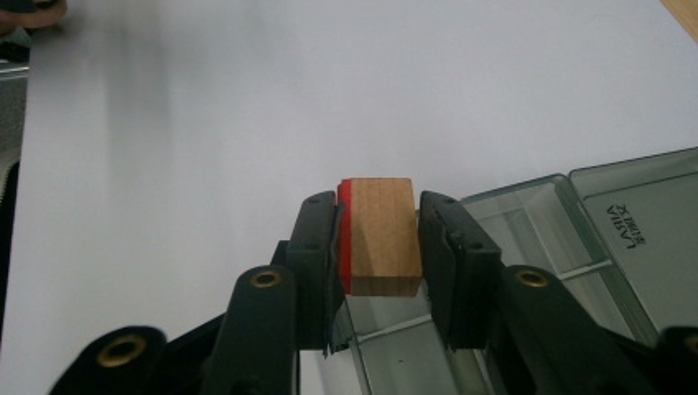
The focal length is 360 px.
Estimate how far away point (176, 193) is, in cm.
21.9
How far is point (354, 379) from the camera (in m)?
0.182
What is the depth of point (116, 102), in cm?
24.3
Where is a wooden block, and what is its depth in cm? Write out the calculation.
Location: (379, 241)
Edges: (378, 178), (381, 294)
Span in pixels = sqrt((381 - 378)^2 + (294 - 178)^2) = 116 px
Physical span ≈ 3.1 cm
Distance = focal length * physical span / span in pixels = 360 * 3.1 / 116 = 9.6 cm
